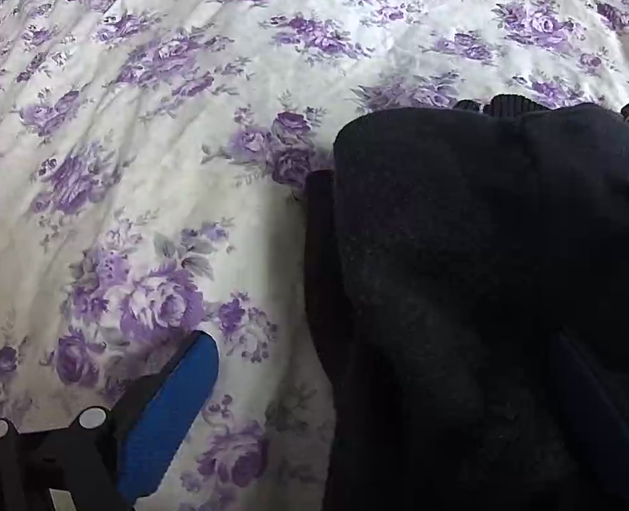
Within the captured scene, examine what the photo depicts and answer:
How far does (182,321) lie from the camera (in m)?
0.116

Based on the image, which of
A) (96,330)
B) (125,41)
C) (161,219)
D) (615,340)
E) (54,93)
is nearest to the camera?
(615,340)

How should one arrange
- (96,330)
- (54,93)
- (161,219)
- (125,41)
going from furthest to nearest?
(125,41), (54,93), (161,219), (96,330)

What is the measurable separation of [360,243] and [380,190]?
0.057 ft

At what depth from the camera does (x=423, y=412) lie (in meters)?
0.096

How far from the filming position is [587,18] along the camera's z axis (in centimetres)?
22.7

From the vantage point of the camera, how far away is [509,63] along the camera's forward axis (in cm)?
21.5

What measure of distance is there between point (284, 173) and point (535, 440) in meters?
0.127

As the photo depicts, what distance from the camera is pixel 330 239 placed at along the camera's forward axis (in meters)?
0.132

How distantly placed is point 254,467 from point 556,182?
132mm

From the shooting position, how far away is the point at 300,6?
22.7cm

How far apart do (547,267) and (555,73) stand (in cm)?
18.7

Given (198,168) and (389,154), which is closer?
(389,154)

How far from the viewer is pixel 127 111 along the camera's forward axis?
0.175m

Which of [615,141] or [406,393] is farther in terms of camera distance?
[615,141]

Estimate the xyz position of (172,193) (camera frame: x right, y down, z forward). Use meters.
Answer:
(-0.055, -0.023, 0.143)

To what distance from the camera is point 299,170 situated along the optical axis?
157 millimetres

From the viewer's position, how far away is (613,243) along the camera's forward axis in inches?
3.94

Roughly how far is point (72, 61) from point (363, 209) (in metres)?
0.250

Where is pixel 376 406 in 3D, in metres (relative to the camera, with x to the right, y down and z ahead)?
(0.016, 0.042, 0.103)

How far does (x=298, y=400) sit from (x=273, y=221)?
0.062 meters

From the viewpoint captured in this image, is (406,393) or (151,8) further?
(151,8)

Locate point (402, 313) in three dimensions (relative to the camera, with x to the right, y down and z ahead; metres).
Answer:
(0.024, 0.016, 0.105)
